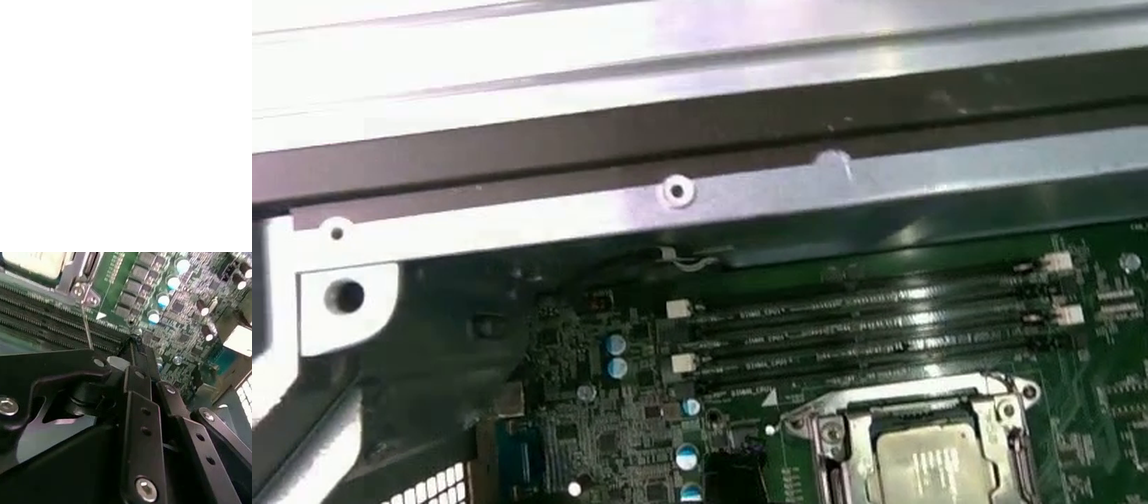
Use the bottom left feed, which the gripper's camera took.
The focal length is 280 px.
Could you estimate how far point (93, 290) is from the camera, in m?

0.197 metres.

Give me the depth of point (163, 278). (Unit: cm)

19.0 centimetres.

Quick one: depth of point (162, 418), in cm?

11.1 centimetres.

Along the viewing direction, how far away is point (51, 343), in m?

0.225 metres.

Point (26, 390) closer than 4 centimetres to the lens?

No.

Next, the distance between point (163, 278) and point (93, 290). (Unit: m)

0.050 metres.

